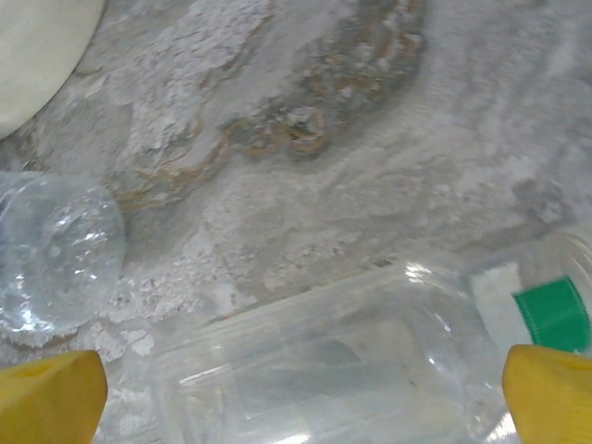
point (326, 122) / point (73, 385) distance (cm): 14
depth reading for point (520, 213) (cm): 16
farther from camera (point (558, 354) vs point (191, 246)): point (191, 246)
point (73, 385) z-depth (cm): 8
distance camera to point (326, 122) (cm): 18
depth reading for point (152, 101) (cm): 19
point (118, 392) camera range (cm): 19
